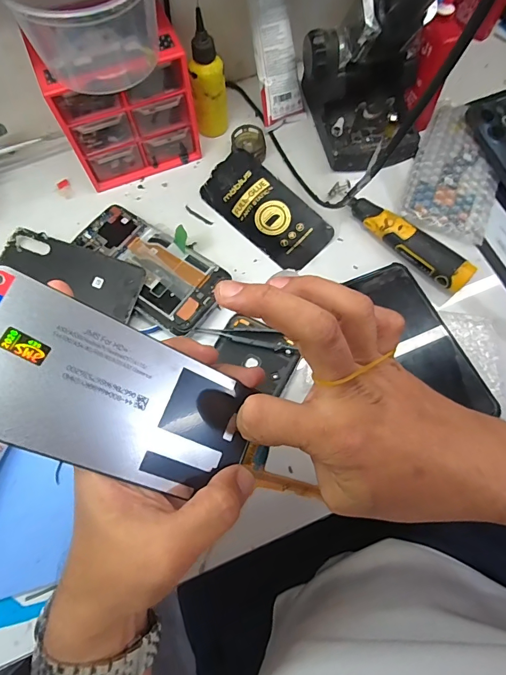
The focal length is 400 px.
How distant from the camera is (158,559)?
0.17 m

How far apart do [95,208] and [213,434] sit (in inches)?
12.52

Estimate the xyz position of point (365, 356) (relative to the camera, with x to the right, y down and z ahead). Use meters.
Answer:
(0.061, 0.010, 0.215)

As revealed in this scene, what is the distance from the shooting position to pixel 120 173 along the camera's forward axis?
0.44 metres

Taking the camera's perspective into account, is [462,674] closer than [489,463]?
No

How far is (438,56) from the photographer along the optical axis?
393 millimetres

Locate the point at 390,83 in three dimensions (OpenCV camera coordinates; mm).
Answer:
(151, -280, 434)

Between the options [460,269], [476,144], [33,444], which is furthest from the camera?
[476,144]

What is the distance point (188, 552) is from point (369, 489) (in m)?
0.09

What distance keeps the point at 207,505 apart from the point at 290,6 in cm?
48.8

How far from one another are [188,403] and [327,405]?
7.6cm

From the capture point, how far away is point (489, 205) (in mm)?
419

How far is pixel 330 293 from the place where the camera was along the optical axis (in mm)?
207

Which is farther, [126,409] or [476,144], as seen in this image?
[476,144]

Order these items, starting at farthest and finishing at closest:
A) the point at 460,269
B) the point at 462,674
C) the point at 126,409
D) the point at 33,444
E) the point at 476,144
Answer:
the point at 476,144 > the point at 460,269 > the point at 462,674 > the point at 126,409 > the point at 33,444

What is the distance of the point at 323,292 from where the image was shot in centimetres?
20.8

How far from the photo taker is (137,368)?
8.07 inches

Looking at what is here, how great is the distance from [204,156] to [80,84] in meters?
0.15

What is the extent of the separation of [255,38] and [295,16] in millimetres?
61

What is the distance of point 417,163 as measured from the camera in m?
0.44

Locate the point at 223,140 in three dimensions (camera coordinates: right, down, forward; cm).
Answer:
(-3.3, -22.6, 45.4)

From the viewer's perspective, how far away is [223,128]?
1.505ft

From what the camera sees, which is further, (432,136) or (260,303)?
(432,136)
